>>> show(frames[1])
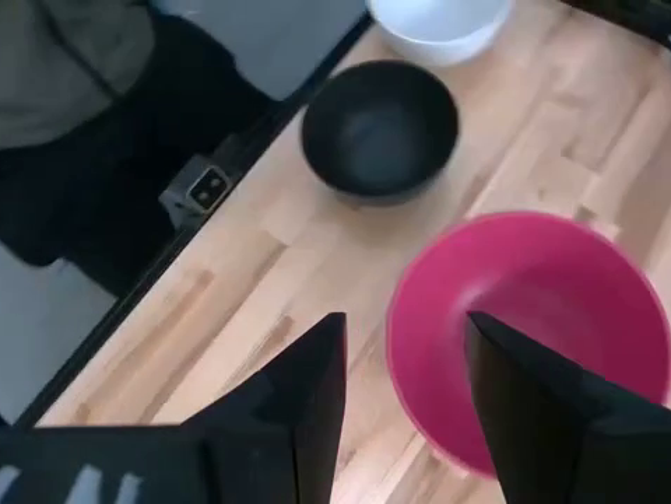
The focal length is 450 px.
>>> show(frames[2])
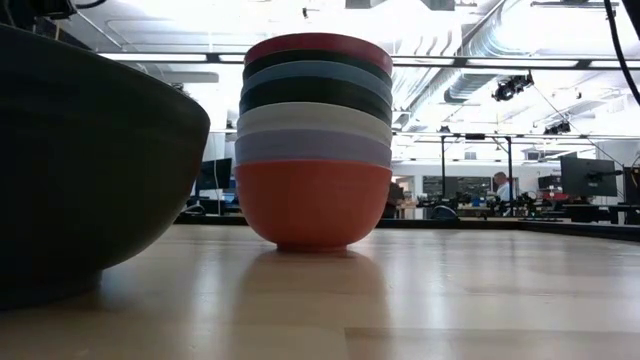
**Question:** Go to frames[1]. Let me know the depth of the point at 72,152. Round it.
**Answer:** Around 77 cm.

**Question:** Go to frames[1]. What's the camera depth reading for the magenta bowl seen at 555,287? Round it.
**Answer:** 31 cm from the camera.

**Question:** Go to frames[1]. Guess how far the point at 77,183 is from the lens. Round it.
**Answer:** Its depth is about 78 cm.

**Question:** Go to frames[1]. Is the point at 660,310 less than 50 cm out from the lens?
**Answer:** Yes

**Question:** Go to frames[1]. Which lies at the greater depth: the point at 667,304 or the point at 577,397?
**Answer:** The point at 667,304 sits farther back.

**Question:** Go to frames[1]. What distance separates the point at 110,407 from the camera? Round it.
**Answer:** Roughly 46 cm from the viewpoint.

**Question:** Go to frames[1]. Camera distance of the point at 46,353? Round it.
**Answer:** The point at 46,353 sits about 147 cm away.

